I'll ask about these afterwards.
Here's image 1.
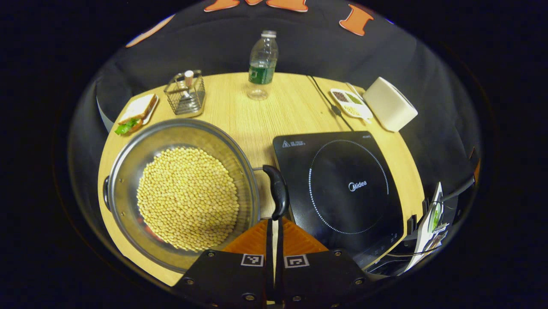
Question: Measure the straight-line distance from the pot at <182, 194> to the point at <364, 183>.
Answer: Estimated: 0.317 m.

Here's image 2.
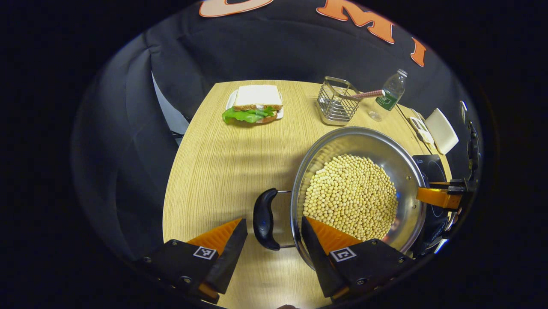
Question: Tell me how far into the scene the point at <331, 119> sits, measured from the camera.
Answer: The point at <331, 119> sits about 0.276 m away.

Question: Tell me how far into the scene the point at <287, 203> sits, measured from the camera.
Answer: It's 0.194 m away.

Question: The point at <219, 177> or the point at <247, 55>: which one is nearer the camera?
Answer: The nearer one is the point at <219, 177>.

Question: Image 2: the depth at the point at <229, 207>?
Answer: Its depth is about 0.185 m.

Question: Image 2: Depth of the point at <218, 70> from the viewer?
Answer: About 0.379 m.

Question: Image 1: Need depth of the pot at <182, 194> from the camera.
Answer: The pot at <182, 194> sits about 0.180 m away.

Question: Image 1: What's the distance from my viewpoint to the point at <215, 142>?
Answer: About 0.198 m.

